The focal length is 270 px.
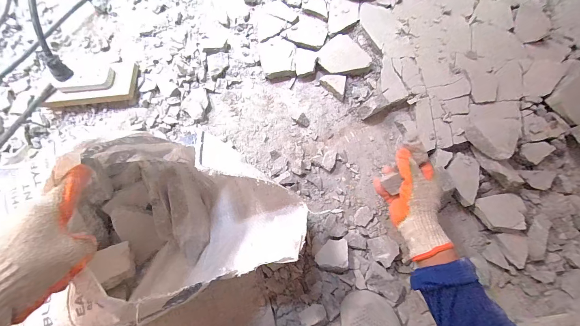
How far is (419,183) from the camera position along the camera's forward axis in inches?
16.31

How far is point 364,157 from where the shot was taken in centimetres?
62.5

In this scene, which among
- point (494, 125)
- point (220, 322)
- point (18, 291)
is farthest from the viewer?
point (494, 125)

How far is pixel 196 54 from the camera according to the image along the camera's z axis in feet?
2.20

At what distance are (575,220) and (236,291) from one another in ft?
2.40

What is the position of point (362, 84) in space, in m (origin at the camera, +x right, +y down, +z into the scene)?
(0.179, -0.194, 0.656)

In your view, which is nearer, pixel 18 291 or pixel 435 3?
pixel 18 291

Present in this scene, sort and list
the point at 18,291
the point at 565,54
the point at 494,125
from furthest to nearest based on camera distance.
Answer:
the point at 565,54 → the point at 494,125 → the point at 18,291

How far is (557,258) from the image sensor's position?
1.824 feet

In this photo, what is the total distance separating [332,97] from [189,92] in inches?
13.69

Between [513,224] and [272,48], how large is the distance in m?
0.66

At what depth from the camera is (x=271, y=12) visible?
68.6 cm

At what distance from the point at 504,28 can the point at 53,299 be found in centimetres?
101.4

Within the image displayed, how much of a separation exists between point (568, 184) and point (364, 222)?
1.509 ft

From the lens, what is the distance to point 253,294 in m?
0.53

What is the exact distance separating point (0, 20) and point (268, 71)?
2.358 feet

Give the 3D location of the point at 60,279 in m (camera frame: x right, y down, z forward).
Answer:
(-0.186, 0.095, 0.216)

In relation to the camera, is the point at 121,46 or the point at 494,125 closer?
the point at 494,125

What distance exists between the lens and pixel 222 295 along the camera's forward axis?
0.53 m

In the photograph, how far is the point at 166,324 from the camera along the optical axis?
20.36 inches

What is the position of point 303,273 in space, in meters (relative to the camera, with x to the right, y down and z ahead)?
(0.029, 0.226, 0.546)

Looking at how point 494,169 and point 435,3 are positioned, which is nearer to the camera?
point 494,169

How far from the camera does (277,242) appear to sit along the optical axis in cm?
41.2
